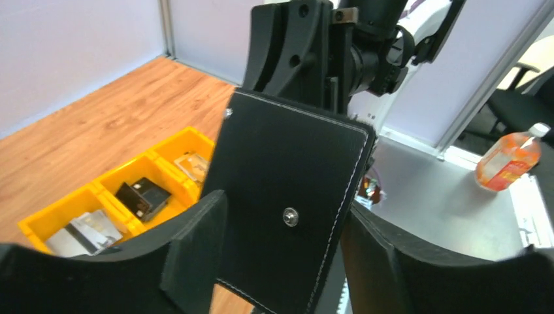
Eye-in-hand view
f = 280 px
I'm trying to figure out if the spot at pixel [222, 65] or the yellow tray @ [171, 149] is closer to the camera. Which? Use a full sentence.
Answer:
Between the spot at pixel [222, 65] and the yellow tray @ [171, 149], the one that comes first in depth is the yellow tray @ [171, 149].
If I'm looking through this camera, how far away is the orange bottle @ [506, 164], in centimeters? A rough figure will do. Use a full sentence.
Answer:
In camera coordinates, the orange bottle @ [506, 164] has a depth of 72 centimeters.
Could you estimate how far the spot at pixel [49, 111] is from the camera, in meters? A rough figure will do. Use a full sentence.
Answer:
The spot at pixel [49, 111] sits 0.74 meters from the camera.
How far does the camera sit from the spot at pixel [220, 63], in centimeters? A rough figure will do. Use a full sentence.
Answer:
The spot at pixel [220, 63] appears at a camera distance of 103 centimeters.
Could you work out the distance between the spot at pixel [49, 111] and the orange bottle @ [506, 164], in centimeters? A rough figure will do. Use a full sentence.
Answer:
As the crow flies, the spot at pixel [49, 111] to the orange bottle @ [506, 164] is 120 centimeters.
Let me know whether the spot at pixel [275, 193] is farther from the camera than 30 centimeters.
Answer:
No.
